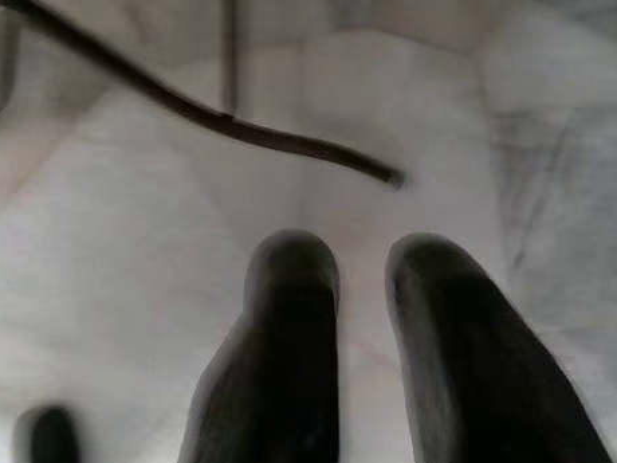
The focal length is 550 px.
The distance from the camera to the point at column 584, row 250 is 69.1 cm.
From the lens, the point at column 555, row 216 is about 69.9 cm away.
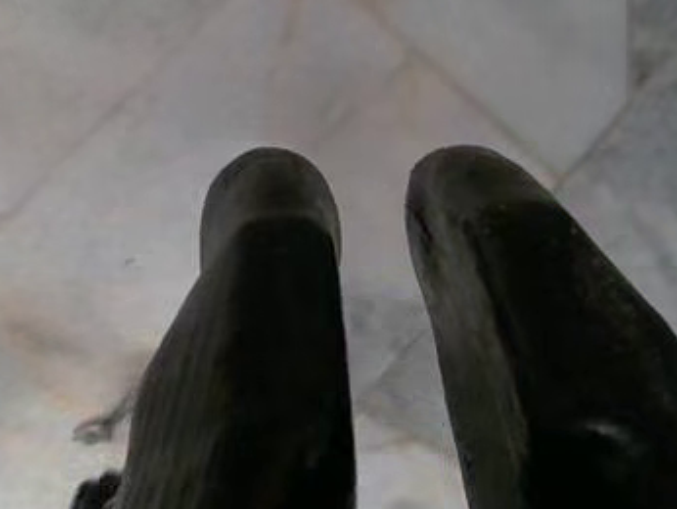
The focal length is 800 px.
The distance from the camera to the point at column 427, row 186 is 9.1 cm.
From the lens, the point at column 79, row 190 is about 63.2 cm away.
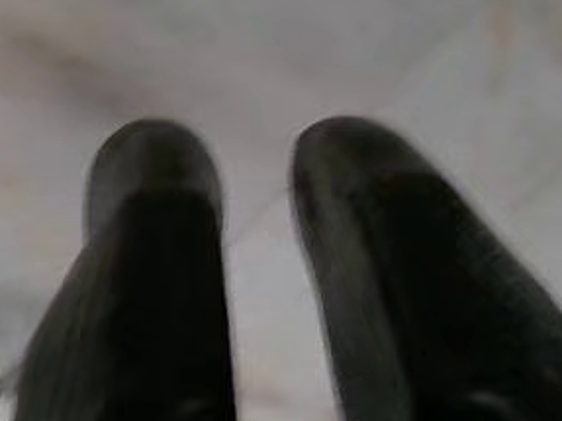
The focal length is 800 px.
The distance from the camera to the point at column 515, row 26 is 75.7 cm.
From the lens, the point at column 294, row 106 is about 66.9 cm away.
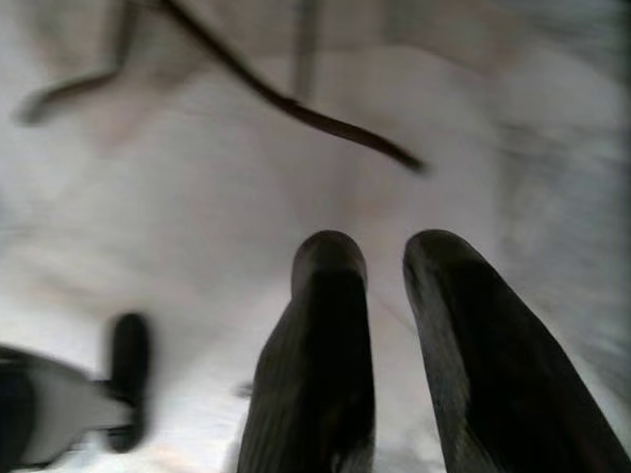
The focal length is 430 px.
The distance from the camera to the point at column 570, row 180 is 78.2 cm.
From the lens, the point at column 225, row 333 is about 64.3 cm away.
